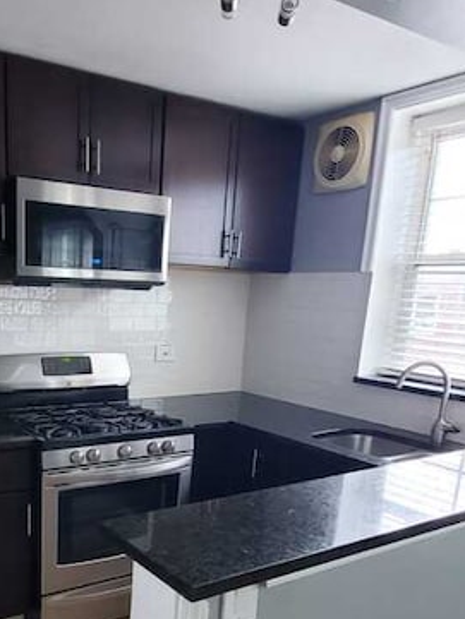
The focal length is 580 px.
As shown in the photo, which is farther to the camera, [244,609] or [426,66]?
[426,66]

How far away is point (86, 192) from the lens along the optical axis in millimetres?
2507

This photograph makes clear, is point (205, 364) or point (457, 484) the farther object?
point (205, 364)

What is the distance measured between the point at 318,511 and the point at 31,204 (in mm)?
1696

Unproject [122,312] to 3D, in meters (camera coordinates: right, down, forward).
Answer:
(-0.60, 0.04, 3.11)

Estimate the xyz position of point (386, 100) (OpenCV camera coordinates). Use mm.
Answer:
(651, -894, 3066)

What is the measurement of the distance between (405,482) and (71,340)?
1851 mm

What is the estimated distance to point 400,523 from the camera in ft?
4.23

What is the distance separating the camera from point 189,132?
2.99 meters

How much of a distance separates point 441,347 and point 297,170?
4.02ft

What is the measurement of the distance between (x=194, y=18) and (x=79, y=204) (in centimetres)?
79

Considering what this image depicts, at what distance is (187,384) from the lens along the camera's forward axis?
135 inches

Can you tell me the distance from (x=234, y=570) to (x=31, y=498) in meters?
1.51

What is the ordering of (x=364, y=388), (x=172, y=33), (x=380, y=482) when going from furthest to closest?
(x=364, y=388) → (x=172, y=33) → (x=380, y=482)

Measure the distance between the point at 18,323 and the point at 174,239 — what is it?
34.0 inches

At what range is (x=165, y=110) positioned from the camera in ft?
9.53

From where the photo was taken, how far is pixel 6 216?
2.36 metres

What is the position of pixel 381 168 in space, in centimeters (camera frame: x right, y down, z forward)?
(65, -61, 309)

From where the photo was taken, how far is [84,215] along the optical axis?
2.52m

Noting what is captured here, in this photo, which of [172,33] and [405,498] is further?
[172,33]

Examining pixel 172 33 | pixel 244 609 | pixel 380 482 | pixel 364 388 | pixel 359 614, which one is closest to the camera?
pixel 244 609

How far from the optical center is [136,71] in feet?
8.71

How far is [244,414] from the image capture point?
3062 millimetres
